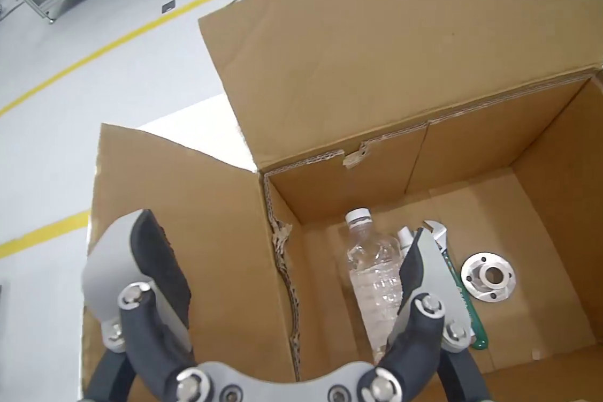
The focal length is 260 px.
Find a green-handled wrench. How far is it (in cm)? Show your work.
Location: (441, 232)
Opposite edges: (433, 220), (483, 349)
Span in pixels = sqrt((483 - 433)**2 + (349 - 220)**2) = 138 px
True span ~ 15.3 cm
Distance from the camera = focal length * true span / span in pixels = 260 * 15.3 / 138 = 28.8 cm
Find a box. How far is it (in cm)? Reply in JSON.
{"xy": [429, 76], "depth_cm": 19.6}
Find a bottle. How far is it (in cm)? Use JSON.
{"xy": [375, 259], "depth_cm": 28.4}
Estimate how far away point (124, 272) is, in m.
0.079
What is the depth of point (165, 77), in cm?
153.7
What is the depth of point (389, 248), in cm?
29.0
